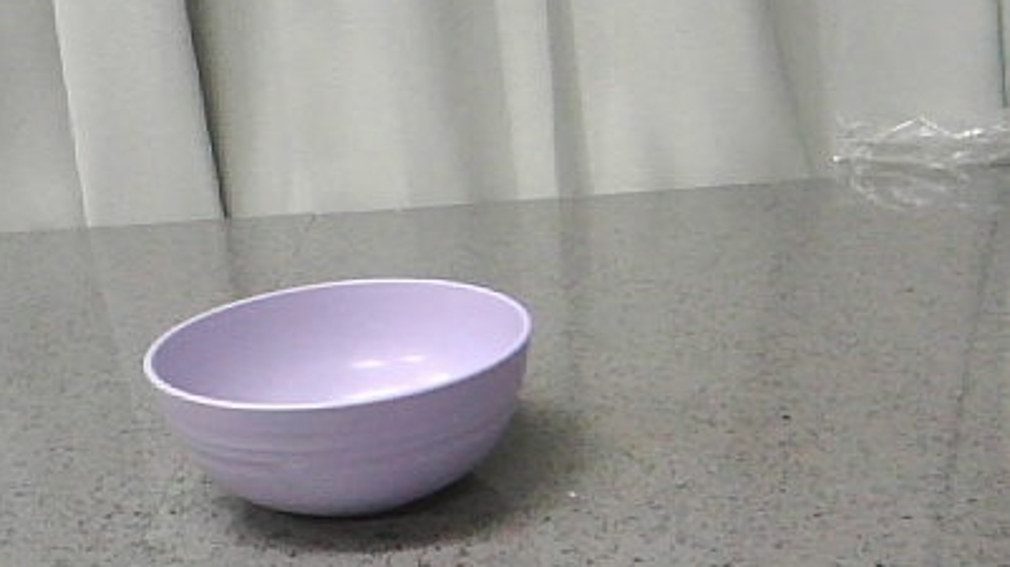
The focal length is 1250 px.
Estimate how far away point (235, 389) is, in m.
0.475
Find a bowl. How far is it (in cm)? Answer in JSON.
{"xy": [384, 361], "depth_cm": 49.9}
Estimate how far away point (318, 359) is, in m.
0.496
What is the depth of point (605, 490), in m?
0.449
